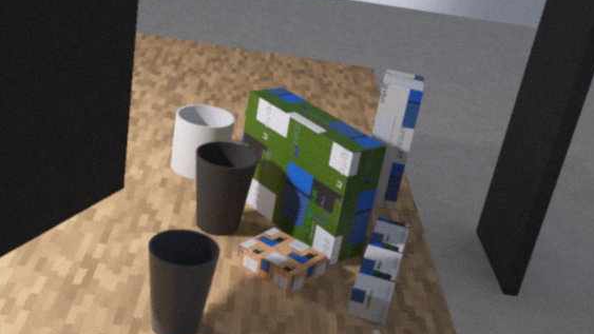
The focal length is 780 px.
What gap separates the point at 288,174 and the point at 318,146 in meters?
0.078

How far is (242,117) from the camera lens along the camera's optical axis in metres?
1.478

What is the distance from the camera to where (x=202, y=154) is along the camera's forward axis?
1068mm

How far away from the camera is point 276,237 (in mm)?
1038

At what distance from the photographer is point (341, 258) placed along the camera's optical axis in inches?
41.72

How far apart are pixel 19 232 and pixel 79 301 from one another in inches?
6.59

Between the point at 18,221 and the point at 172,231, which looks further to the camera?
the point at 172,231

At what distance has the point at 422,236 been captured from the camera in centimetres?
116.8

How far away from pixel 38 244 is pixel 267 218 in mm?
328

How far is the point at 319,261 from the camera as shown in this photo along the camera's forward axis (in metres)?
1.004

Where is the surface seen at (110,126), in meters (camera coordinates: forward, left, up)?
(0.833, 0.201, 0.043)

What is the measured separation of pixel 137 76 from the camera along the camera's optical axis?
1.589 m

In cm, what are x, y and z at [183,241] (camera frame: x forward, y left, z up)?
(86.9, 12.8, -8.4)

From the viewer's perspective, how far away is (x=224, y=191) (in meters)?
1.031

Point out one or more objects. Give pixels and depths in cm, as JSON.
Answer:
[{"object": "mug", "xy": [197, 134], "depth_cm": 118.0}, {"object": "box", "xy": [396, 131], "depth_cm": 117.8}]

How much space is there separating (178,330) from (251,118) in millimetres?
382
